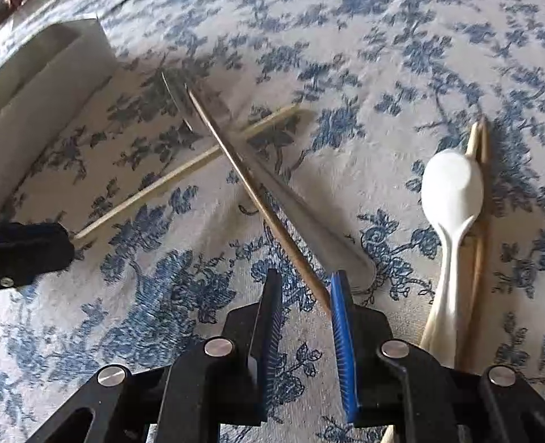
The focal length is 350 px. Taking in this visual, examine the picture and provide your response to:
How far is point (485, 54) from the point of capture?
0.217m

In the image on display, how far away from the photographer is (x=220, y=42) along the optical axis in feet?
0.895

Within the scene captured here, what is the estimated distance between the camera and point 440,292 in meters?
0.129

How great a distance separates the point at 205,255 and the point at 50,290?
10.0cm

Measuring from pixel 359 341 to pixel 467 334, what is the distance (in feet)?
0.233

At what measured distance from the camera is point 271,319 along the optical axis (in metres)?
0.096

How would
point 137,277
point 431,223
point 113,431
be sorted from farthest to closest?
point 137,277 → point 431,223 → point 113,431

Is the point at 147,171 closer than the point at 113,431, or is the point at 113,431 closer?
the point at 113,431

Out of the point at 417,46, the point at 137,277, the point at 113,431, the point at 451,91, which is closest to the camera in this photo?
the point at 113,431

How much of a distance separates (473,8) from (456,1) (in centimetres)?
2.0

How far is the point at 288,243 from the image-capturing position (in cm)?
15.6

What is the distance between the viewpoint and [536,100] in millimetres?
183

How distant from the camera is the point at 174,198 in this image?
189 mm

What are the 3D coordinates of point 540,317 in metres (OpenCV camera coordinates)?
(0.119, 0.046, 0.119)

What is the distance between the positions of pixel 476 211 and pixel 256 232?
4.06 inches

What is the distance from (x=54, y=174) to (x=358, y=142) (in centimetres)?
21.4

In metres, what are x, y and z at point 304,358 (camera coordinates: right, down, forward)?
(0.012, 0.056, 0.135)

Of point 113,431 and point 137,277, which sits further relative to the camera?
point 137,277

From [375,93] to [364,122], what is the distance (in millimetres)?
29

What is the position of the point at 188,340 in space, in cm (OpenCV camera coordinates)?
(-3.8, 5.2, 14.6)

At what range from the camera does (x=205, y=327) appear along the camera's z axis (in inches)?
5.84

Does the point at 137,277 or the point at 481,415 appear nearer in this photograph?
the point at 481,415

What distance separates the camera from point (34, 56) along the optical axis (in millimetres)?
282
